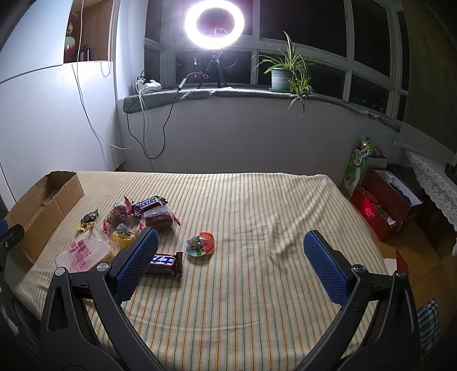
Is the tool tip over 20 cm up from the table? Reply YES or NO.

NO

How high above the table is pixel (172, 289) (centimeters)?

Its height is 0.0 cm.

